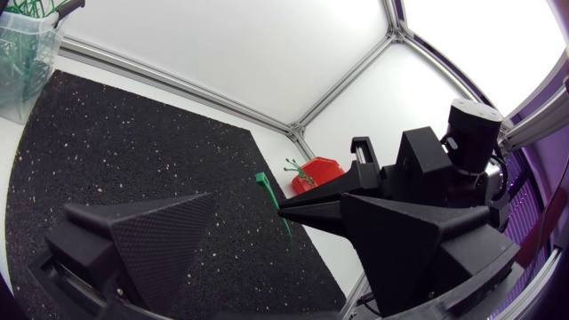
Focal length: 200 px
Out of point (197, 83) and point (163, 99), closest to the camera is point (163, 99).
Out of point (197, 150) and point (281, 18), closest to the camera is point (197, 150).
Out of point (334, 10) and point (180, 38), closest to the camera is point (180, 38).
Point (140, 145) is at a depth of 29 cm.
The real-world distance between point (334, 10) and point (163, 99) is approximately 62 cm.
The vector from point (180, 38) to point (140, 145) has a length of 31 cm.
